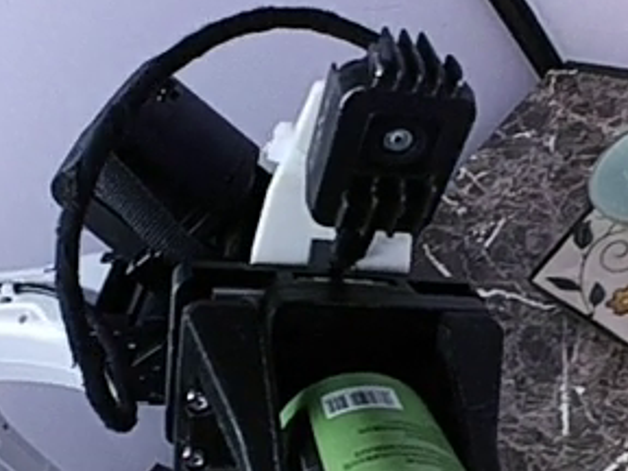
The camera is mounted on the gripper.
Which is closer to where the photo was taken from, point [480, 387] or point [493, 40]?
Point [480, 387].

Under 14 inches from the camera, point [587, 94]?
No.

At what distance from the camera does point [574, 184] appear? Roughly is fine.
29 inches.

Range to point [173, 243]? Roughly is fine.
11 inches.

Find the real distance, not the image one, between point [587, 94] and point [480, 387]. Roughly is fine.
28 inches.

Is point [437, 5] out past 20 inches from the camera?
Yes.

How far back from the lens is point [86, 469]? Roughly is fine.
33 inches.

